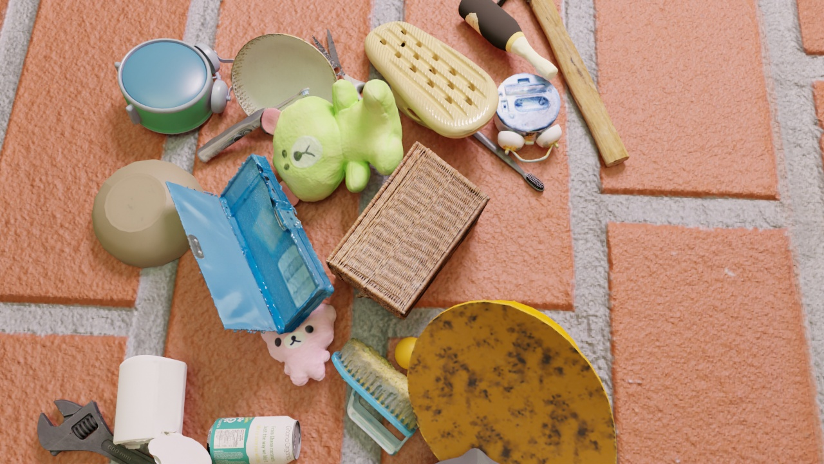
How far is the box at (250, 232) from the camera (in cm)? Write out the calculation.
Edges: (228, 181), (292, 331)
Actual span parallel to the image plane ~ 19.6 cm
Span in the image = sqrt((292 - 228)**2 + (331 - 181)**2) = 163 px
Focal length ~ 590 px
Depth = focal length * actual span / span in the image = 590 * 19.6 / 163 = 70.9 cm
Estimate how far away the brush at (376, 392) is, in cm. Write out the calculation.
Edges: (332, 354), (415, 431)
Actual span parallel to the image plane ~ 13.7 cm
Span in the image = sqrt((415 - 332)**2 + (431 - 354)**2) = 113 px
Depth = focal length * actual span / span in the image = 590 * 13.7 / 113 = 71.5 cm
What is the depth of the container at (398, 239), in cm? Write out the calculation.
Edges: (455, 169), (361, 295)
Actual span parallel to the image plane ~ 19.6 cm
Span in the image = sqrt((455 - 361)**2 + (295 - 169)**2) = 157 px
Depth = focal length * actual span / span in the image = 590 * 19.6 / 157 = 73.7 cm
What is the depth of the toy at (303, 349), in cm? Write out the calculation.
Edges: (266, 346), (336, 312)
Actual span parallel to the image plane ~ 9.6 cm
Span in the image = sqrt((336 - 266)**2 + (346 - 312)**2) = 78 px
Depth = focal length * actual span / span in the image = 590 * 9.6 / 78 = 72.6 cm
